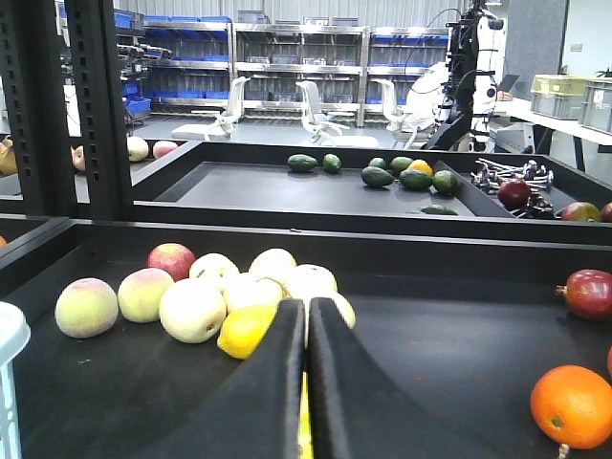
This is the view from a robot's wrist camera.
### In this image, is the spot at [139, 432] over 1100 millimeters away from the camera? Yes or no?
No

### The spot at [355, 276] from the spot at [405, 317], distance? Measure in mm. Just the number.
149

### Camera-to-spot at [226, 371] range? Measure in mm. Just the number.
578

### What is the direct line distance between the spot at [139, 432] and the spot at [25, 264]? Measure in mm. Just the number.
378

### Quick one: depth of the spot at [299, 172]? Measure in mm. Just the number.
1548

